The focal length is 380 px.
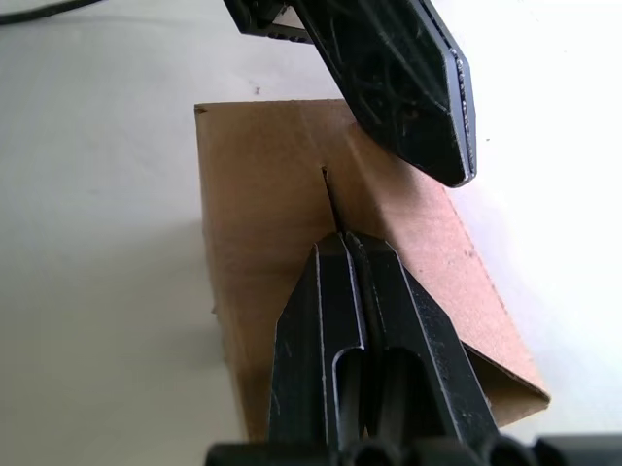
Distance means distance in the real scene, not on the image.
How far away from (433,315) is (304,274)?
0.03 meters

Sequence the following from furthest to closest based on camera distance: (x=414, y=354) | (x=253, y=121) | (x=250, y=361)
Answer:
(x=253, y=121) > (x=250, y=361) > (x=414, y=354)

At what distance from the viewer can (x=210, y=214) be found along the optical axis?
10.5 centimetres

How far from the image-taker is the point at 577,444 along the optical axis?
0.168 ft

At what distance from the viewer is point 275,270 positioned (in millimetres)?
95

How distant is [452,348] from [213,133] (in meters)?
0.09

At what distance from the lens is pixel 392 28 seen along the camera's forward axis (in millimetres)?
88

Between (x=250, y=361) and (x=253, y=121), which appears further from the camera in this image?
(x=253, y=121)

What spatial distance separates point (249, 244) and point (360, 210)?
0.102 feet

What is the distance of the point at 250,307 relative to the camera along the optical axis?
90 mm

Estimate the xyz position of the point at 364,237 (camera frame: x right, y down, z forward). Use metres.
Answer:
(0.014, 0.002, 0.097)

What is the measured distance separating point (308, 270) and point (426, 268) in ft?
0.10

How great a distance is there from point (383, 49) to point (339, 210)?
0.04 metres

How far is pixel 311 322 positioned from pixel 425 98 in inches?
2.39

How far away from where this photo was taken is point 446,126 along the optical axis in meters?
0.09

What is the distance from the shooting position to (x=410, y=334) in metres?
0.06

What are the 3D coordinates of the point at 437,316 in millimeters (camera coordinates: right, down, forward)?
(22, 15, 67)

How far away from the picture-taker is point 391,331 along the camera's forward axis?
0.06 metres

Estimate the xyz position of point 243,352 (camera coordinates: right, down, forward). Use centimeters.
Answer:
(-1.5, 2.7, 8.4)

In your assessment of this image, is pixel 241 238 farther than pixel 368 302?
Yes

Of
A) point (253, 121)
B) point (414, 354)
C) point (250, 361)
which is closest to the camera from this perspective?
point (414, 354)

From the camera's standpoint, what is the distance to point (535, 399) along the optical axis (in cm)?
8.7

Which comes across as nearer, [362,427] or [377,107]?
[362,427]
